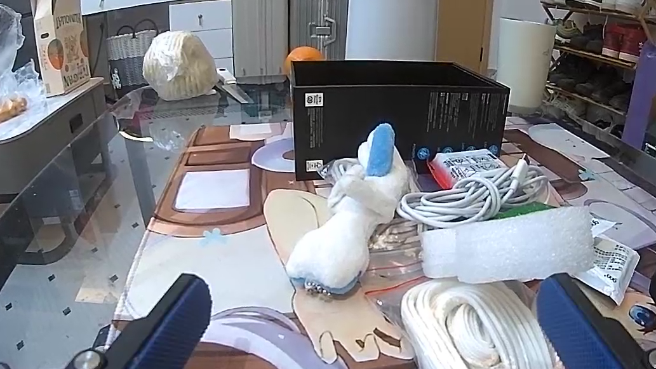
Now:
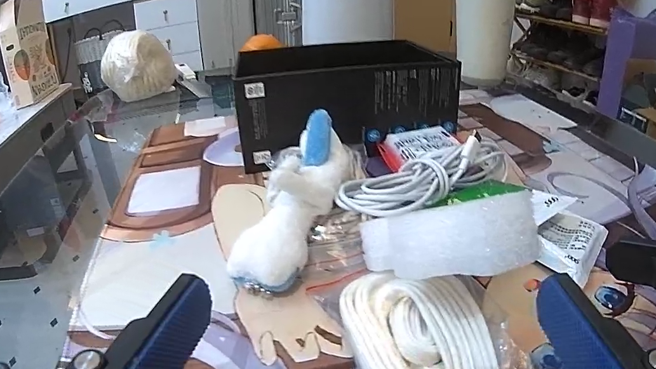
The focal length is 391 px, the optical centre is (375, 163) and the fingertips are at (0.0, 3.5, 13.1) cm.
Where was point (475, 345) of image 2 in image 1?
[531, 348]
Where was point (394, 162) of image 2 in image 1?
[444, 180]
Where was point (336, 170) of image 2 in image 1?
[398, 182]
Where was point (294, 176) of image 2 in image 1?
[362, 183]
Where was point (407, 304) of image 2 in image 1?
[466, 310]
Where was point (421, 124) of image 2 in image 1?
[469, 145]
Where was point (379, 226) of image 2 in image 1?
[442, 235]
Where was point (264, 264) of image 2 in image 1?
[328, 266]
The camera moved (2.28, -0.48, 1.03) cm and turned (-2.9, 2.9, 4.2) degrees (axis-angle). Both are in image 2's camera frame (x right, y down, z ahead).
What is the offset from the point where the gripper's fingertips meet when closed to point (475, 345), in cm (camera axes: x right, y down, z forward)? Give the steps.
Same point in image 1: (531, 348)
Lens distortion: too large to triangulate
Depth by eye: about 12.6 cm
Right of the camera: about 3.6 cm
Down from the camera: about 6.6 cm
From the fingertips = (right, down, depth) - fingertips = (3.6, 6.6, 12.6) - (0.0, 3.5, 13.1) = (3.6, 3.1, -0.5) cm
Between the fingers? no
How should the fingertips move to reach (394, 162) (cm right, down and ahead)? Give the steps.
Same point in image 1: (444, 180)
Lens distortion: small
Corrected for the turn = (444, 180) rotated by (2.9, -2.9, -4.2) degrees = (424, 156)
Parallax in x = 424 - 394 = 30 px
Pixels from centre = 424 - 375 = 49 px
Depth = (focal length * move right - pixels from centre * move ahead) / parallax = (391 * 2.28 - 49 * 1.03) / 30 = (891.48 - 50.47) / 30 = 841.01 / 30 = 28.0 cm
Right of the camera = (x - centre x) * depth / focal length = (394 - 375) * 28.0 / 391 = 1.4 cm
Down from the camera = (y - centre y) * depth / focal length = (162 - 163) * 28.0 / 391 = -0.1 cm
From the fingertips = (right, down, depth) - fingertips = (1.4, -0.1, 28.0) - (0.0, 3.5, 13.1) = (1.4, -3.6, 14.9) cm
Between the fingers? no
